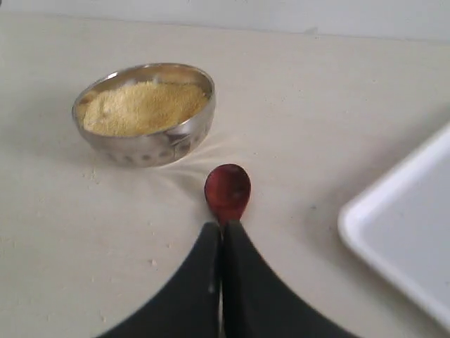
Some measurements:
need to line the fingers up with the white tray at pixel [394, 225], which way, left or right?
right
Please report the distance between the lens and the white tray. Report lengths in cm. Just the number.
28.0
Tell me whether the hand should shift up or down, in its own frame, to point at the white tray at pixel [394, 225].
down
